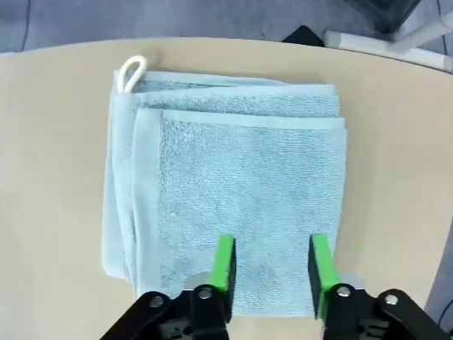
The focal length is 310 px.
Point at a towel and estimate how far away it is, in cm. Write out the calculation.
Pixel: (259, 179)
Endpoints: (133, 208), (339, 218)
Span in the image = sqrt((339 - 133)**2 + (218 - 208)**2) = 206 px
Physical span ~ 15.1 cm
Distance = focal length * physical span / span in the image = 310 * 15.1 / 206 = 22.7 cm
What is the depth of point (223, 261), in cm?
12.7
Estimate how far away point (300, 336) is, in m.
0.261
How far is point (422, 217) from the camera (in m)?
0.232
